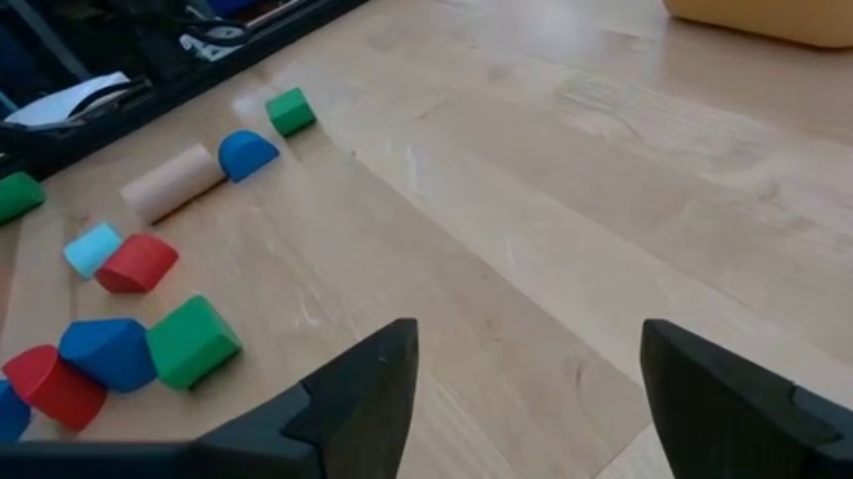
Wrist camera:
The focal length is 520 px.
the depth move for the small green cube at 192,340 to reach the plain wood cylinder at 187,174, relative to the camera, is farther
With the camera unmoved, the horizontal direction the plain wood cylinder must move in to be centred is right.
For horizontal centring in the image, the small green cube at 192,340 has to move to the right.
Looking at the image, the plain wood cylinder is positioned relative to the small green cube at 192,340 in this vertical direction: up.
